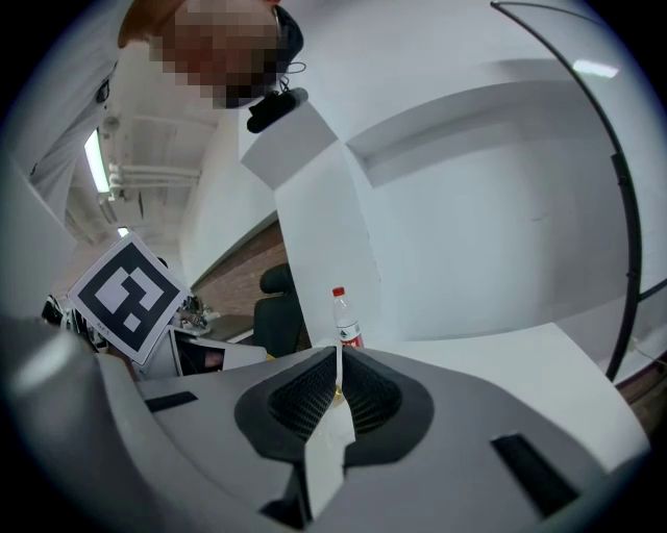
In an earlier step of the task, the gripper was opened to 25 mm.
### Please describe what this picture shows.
A fisheye view from a gripper shows its dark ribbed jaws in the foreground, a bottle on a white surface, a black-and-white marker card, and a person with a blurred face in a white room.

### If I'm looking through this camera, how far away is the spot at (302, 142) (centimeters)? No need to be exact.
49

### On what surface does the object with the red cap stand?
The object with the red cap stands on a white table.

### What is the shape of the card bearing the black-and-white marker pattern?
The card is square.

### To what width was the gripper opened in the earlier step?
25 mm

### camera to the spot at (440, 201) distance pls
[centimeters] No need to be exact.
48

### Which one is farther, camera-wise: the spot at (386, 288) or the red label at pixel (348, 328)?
spot at (386, 288)

